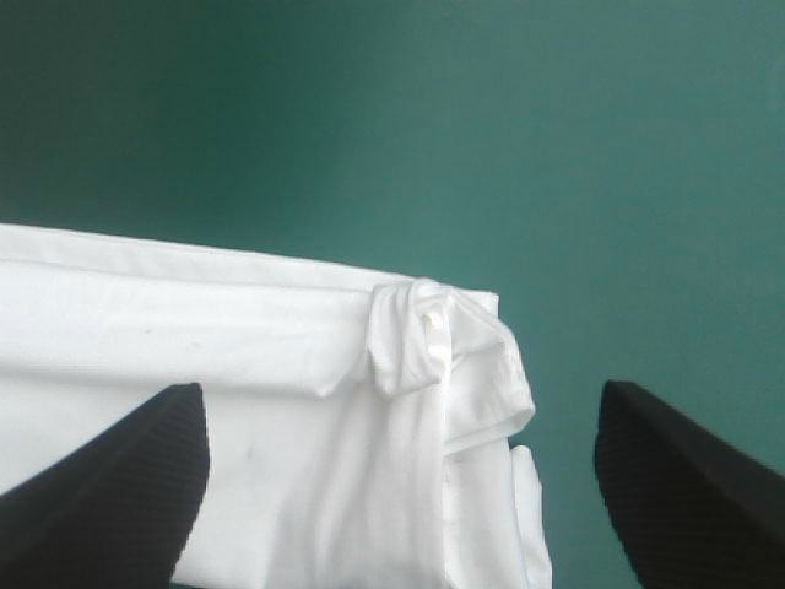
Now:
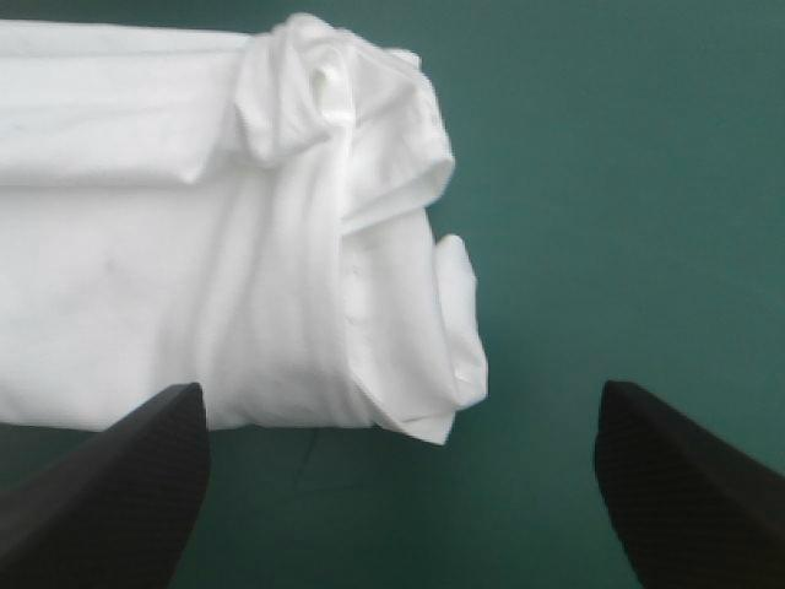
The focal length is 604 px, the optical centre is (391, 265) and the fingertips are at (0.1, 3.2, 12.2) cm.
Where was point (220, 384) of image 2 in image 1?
[335, 569]
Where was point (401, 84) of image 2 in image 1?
[492, 338]
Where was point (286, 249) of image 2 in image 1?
[398, 464]
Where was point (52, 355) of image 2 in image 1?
[196, 524]
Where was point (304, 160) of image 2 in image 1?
[414, 389]
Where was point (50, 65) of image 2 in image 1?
[220, 293]
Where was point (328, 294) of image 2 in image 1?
[431, 507]
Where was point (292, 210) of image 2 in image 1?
[403, 430]
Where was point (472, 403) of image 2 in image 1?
out of view
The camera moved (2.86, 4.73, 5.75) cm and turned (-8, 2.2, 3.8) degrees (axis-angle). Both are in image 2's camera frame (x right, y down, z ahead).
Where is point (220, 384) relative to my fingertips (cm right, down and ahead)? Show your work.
Match in image 1: (335, 569)
Lens distortion: small
With the camera's turn undone = (335, 569) rotated by (8, -2.2, -3.8) degrees = (332, 474)
Disparity in x = 332 - 220 = 112 px
Pixels from centre = 332 - 391 = -59 px
Depth = (focal length · move right - pixels from centre · move ahead) / disparity = (604 · 2.86 - (-59) · 5.75) / 112 = (1727.44 - (-339.25)) / 112 = 2066.69 / 112 = 18.5 cm
Right of the camera = (x - centre x) · depth / focal length = (220 - 391) · 18.5 / 604 = -5.2 cm
Down from the camera = (y - centre y) · depth / focal length = (384 - 265) · 18.5 / 604 = 3.6 cm
From the fingertips = (right, down, depth) - fingertips = (-5.2, 3.6, 18.5) - (0.1, 3.2, 12.2) = (-5.3, 0.4, 6.3) cm
Would closing now pinch that exact spot? no
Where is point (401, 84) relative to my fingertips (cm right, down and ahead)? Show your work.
Match in image 1: (492, 338)
Lens distortion: small
With the camera's turn undone = (492, 338) rotated by (8, -2.2, -3.8) degrees = (469, 247)
Disparity in y = 247 - 84 = 163 px
Pixels from centre = 247 - 265 = -18 px
Depth = (focal length · move down - pixels from centre · move ahead) / disparity = (604 · 4.73 - (-18) · 5.75) / 163 = (2856.92 - (-103.5)) / 163 = 2960.42 / 163 = 18.2 cm
Right of the camera = (x - centre x) · depth / focal length = (401 - 391) · 18.2 / 604 = 0.3 cm
Down from the camera = (y - centre y) · depth / focal length = (84 - 265) · 18.2 / 604 = -5.5 cm
From the fingertips = (right, down, depth) - fingertips = (0.3, -5.5, 18.2) - (0.1, 3.2, 12.2) = (0.2, -8.7, 6.0) cm
Would closing now pinch that exact spot? no
